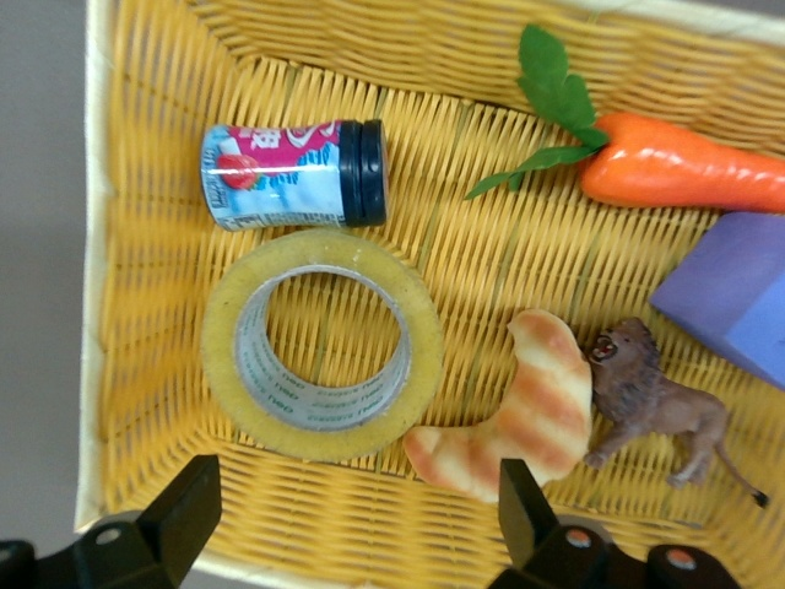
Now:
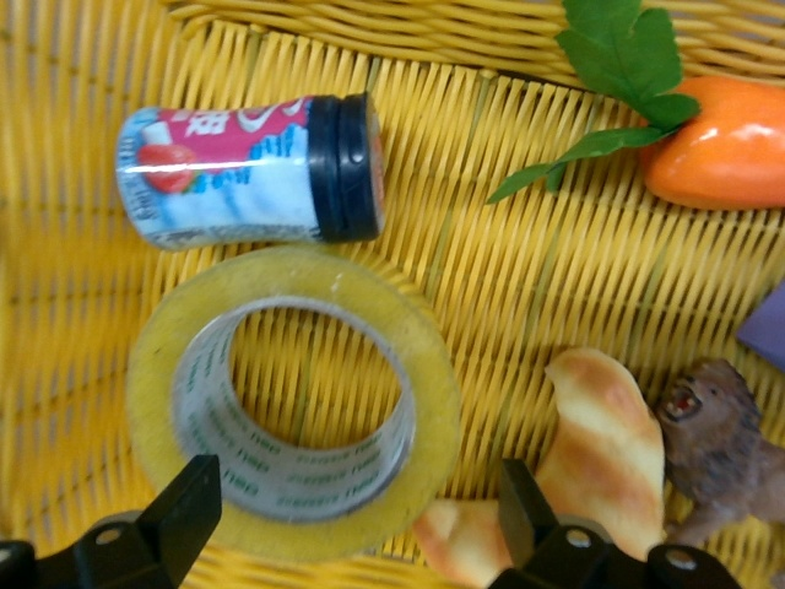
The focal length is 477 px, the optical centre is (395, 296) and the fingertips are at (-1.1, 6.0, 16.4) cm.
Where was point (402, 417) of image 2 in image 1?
[400, 356]
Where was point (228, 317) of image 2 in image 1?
[277, 279]
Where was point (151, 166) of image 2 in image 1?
[226, 169]
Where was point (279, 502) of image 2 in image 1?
[309, 418]
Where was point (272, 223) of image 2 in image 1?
[311, 212]
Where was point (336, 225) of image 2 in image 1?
[357, 214]
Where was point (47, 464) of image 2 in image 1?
[131, 391]
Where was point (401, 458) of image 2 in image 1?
[400, 384]
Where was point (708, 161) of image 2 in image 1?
[620, 173]
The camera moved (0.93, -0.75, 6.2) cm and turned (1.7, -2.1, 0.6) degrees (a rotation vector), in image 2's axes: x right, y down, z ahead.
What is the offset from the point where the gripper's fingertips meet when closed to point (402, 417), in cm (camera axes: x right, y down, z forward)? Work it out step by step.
Same point in image 1: (400, 356)
Lens distortion: small
Corrected for the turn = (400, 356) rotated by (-1.7, 2.1, -0.6) degrees = (418, 370)
Shift in y = 370 - 417 = -47 px
Pixels from centre = 370 - 296 = 74 px
Depth = (focal length * move down - pixels from centre * move ahead) / shift = (477 * (-0.75) - 74 * 6.2) / (-47) = (-357.75 - 458.8) / (-47) = -816.55 / (-47) = 17.4 cm
Right of the camera = (x - centre x) * depth / focal length = (402 - 395) * 17.4 / 477 = 0.3 cm
Down from the camera = (y - centre y) * depth / focal length = (417 - 296) * 17.4 / 477 = 4.4 cm
From the fingertips = (right, down, depth) - fingertips = (0.3, 4.4, 17.4) - (-1.1, 6.0, 16.4) = (1.4, -1.6, 1.0) cm
Between the fingers? maybe
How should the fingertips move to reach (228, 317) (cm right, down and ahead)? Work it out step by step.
Same point in image 1: (277, 279)
Lens distortion: small
Corrected for the turn = (277, 279) rotated by (-1.7, 2.1, -0.6) degrees = (295, 294)
Shift in x = 295 - 228 = 67 px
Pixels from centre = 295 - 395 = -100 px
Depth = (focal length * move right - pixels from centre * move ahead) / shift = (477 * 0.93 - (-100) * 6.2) / 67 = (443.61 - (-620)) / 67 = 1063.61 / 67 = 15.9 cm
Right of the camera = (x - centre x) * depth / focal length = (228 - 395) * 15.9 / 477 = -5.6 cm
Down from the camera = (y - centre y) * depth / focal length = (317 - 296) * 15.9 / 477 = 0.7 cm
From the fingertips = (right, down, depth) - fingertips = (-5.6, 0.7, 15.9) - (-1.1, 6.0, 16.4) = (-4.5, -5.3, -0.5) cm
Between the fingers? no
